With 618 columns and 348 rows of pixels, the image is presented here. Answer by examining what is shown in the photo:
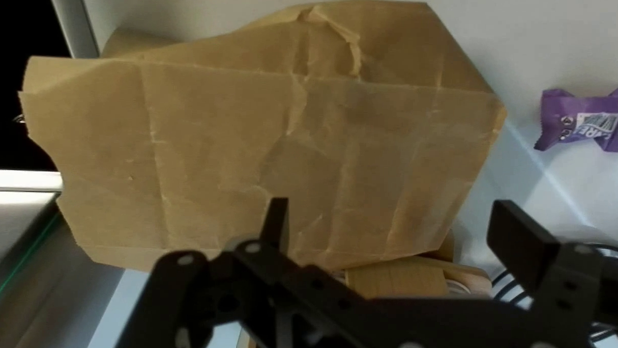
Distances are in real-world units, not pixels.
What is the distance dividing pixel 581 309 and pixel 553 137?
22.5 centimetres

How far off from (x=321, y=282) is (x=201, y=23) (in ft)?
0.697

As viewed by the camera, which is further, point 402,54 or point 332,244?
point 332,244

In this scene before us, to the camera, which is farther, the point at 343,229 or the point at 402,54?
the point at 343,229

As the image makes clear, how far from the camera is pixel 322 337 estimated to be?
8.2 centimetres

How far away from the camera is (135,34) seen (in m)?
0.248

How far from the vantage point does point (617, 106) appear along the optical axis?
0.815ft

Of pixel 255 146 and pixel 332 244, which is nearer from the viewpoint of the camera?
pixel 255 146

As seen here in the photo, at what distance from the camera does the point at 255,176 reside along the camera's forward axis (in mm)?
218

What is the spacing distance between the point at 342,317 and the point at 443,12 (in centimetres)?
21.9

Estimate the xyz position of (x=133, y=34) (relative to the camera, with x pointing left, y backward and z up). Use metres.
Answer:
(0.116, -0.248, 0.091)

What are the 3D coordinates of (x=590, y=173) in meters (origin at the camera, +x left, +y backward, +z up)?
(-0.233, -0.305, 0.000)

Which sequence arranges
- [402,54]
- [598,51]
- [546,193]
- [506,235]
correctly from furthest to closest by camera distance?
[546,193]
[598,51]
[402,54]
[506,235]

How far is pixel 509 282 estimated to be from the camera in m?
0.405

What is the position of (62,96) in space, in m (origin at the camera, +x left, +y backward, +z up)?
(0.120, -0.184, 0.038)

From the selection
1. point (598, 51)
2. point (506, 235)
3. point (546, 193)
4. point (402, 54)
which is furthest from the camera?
point (546, 193)

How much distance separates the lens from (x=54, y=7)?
242 mm

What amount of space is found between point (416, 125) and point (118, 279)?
1.126ft

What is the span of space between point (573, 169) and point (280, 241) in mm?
289

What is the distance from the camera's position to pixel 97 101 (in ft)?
0.612

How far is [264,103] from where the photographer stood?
190 millimetres

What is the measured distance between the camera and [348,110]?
0.193 meters

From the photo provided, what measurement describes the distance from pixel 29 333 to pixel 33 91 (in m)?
0.195
